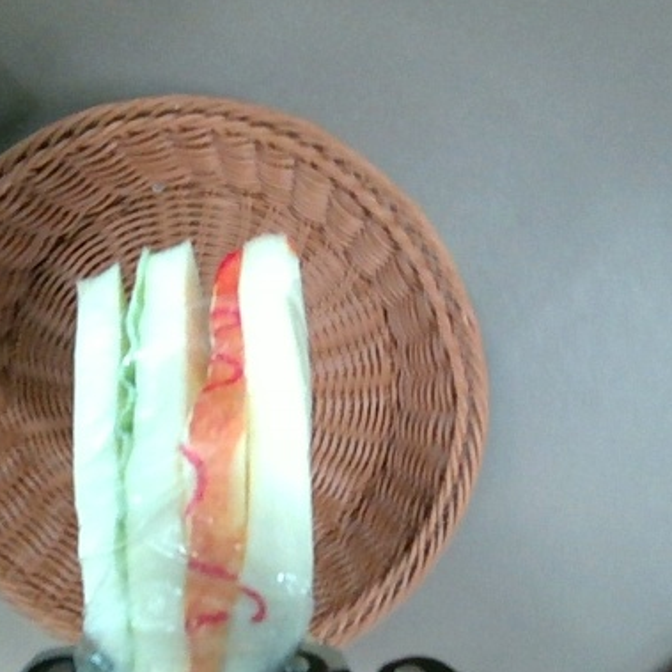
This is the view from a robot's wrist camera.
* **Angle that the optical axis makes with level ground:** 81 degrees
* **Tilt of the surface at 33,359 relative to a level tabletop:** 3 degrees
